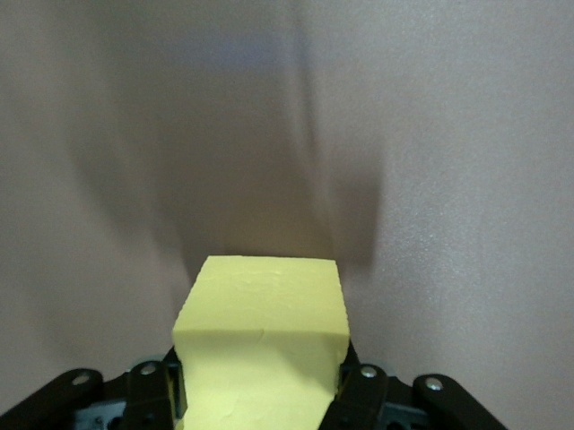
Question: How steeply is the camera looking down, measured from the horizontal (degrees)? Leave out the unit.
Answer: 71

